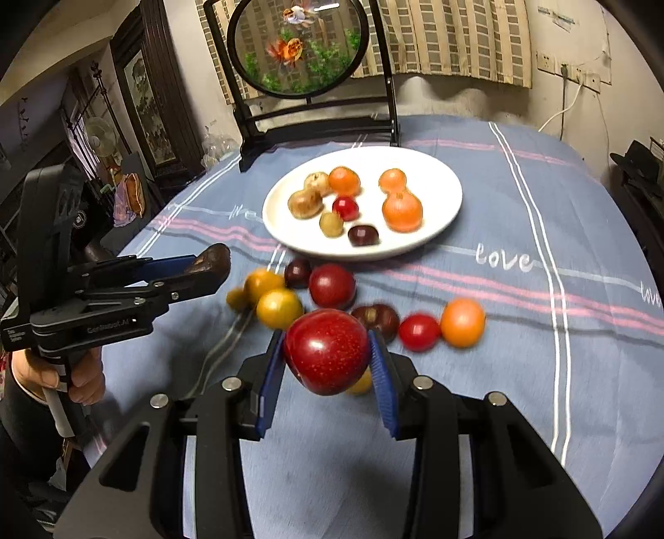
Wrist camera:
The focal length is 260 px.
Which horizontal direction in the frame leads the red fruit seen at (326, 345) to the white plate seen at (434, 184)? right
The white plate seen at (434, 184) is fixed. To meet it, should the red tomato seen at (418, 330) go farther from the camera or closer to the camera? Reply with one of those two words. farther
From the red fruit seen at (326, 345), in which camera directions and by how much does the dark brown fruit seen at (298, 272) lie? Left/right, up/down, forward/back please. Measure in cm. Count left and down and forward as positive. 2.9, -2.7, 15.7
